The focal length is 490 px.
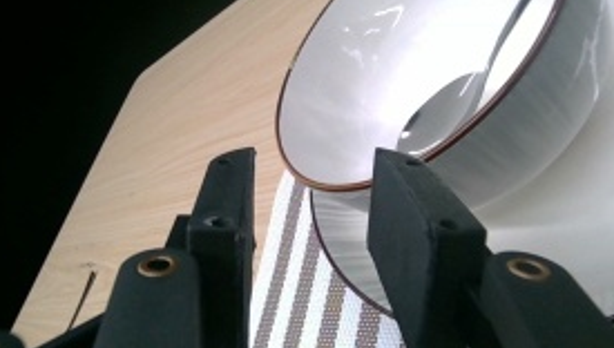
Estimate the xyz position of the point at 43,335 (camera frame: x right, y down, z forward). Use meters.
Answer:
(-0.283, 0.174, 0.504)

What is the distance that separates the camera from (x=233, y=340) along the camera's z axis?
0.262 ft

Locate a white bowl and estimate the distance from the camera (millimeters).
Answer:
[416,52], 207 millimeters

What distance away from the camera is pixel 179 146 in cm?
48.0

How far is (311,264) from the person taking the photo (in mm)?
255

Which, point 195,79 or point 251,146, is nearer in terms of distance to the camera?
point 251,146

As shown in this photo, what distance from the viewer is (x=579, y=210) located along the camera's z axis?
0.163 meters

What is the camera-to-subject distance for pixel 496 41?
0.171 meters

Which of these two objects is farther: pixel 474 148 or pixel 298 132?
pixel 298 132

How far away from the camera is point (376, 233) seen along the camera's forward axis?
0.338ft

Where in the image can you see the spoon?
[507, 27]

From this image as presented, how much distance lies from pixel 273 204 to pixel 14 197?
110.6 cm

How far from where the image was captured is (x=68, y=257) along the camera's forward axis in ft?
1.891

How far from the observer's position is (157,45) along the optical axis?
146.1 centimetres

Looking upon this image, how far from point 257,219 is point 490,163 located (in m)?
0.198

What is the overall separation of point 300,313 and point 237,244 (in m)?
0.179

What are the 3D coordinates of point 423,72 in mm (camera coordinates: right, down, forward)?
(49, -43, 209)

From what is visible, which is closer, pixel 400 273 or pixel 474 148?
pixel 400 273
